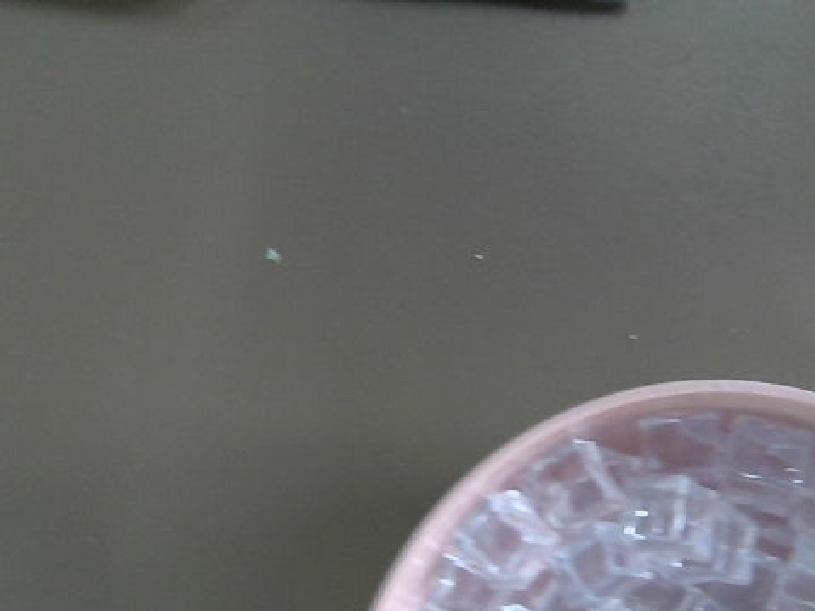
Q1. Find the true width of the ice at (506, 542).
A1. 28 mm

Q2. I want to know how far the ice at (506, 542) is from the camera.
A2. 243 mm

